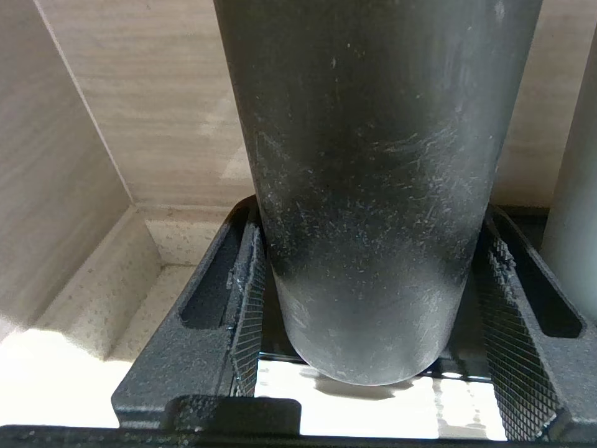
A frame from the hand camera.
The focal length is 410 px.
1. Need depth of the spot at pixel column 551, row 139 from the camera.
Close to 20.4 cm.
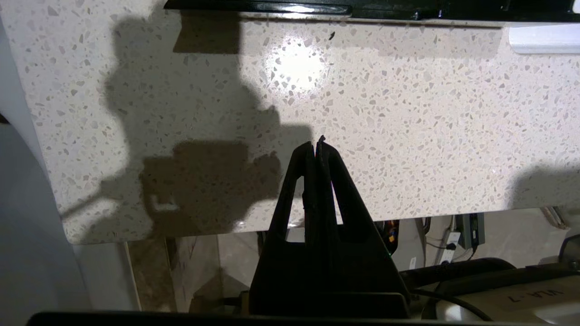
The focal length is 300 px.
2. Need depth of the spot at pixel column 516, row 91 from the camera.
Close to 22.8 cm.
